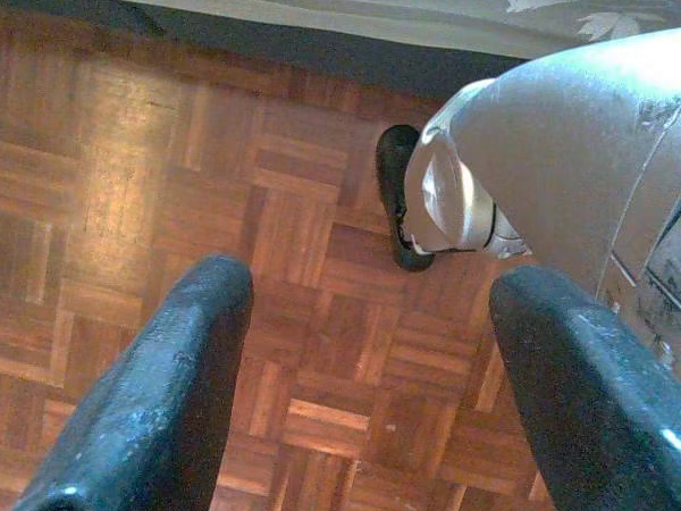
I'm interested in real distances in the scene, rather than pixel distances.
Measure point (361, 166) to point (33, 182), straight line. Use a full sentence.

A straight line from point (361, 166) to point (33, 182) would be 48.0 centimeters long.

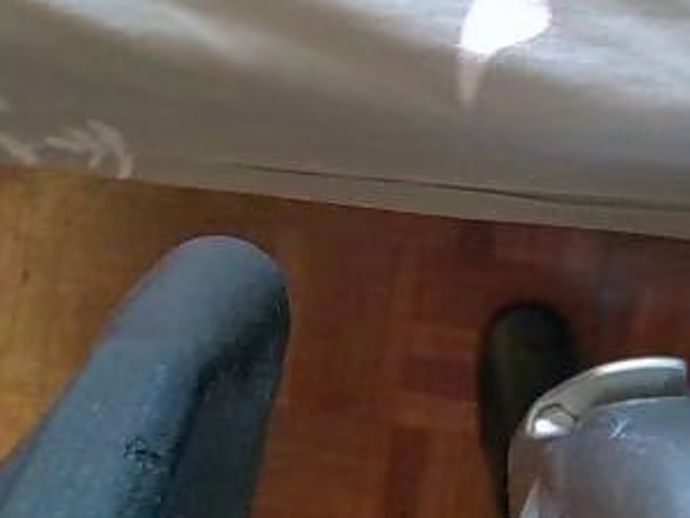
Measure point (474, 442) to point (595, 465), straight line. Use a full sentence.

A straight line from point (474, 442) to point (595, 465) would be 40.8 centimeters long.

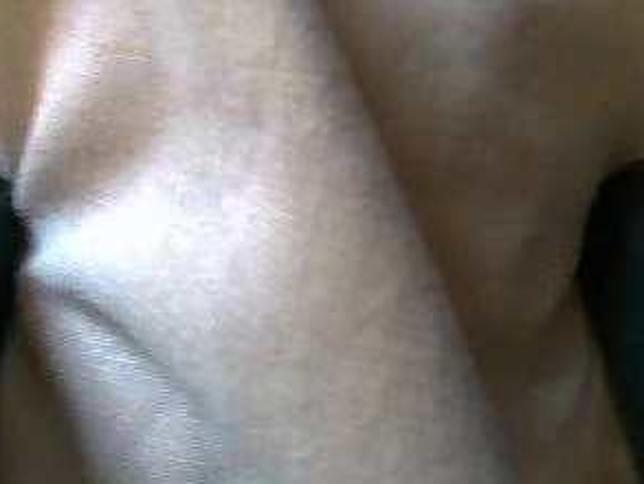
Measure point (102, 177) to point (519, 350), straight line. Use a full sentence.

A straight line from point (102, 177) to point (519, 350) would be 4.3 centimeters long.

